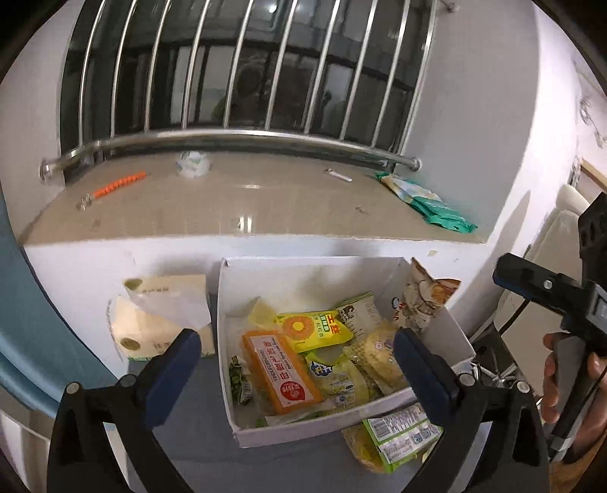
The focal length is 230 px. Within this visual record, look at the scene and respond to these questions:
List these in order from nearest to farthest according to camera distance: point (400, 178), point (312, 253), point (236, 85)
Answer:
point (312, 253) < point (236, 85) < point (400, 178)

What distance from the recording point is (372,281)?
375mm

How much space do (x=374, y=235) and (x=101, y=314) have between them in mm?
556

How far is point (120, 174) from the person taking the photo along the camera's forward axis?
45.7 cm

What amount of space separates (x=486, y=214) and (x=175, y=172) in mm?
897

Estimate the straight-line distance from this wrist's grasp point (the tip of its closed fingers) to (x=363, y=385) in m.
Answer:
0.170

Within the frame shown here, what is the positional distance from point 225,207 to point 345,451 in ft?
1.366

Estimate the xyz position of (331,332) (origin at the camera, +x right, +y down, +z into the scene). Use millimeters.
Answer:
(48, 102, 330)

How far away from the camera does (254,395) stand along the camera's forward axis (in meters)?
0.228

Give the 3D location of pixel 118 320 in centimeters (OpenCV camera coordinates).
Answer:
(-21.7, 6.9, 21.3)

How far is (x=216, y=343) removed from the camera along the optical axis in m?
0.295

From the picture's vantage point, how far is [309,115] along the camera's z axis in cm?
61.6

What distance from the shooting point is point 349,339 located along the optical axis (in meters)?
0.327

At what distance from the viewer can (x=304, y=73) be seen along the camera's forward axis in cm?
54.5

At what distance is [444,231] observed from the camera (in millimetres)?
524

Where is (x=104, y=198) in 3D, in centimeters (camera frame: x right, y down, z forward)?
(-40.8, -13.4, 34.9)

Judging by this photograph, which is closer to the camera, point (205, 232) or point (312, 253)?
point (205, 232)

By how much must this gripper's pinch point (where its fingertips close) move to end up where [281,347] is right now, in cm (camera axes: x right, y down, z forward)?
(-2.2, 7.1, 14.7)

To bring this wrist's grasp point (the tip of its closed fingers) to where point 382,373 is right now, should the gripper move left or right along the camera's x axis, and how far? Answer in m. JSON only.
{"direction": "right", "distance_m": 0.100}

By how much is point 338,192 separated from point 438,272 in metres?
0.341

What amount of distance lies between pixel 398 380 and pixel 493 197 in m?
0.639

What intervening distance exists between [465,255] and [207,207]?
0.664m

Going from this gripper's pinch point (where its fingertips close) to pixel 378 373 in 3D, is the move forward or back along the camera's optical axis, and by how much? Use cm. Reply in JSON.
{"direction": "forward", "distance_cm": 11.7}

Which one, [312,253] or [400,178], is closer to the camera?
[312,253]

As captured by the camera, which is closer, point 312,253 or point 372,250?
point 312,253

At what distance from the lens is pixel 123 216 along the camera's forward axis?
313mm

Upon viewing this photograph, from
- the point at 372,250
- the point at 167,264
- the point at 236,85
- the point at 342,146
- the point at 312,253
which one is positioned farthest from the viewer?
the point at 342,146
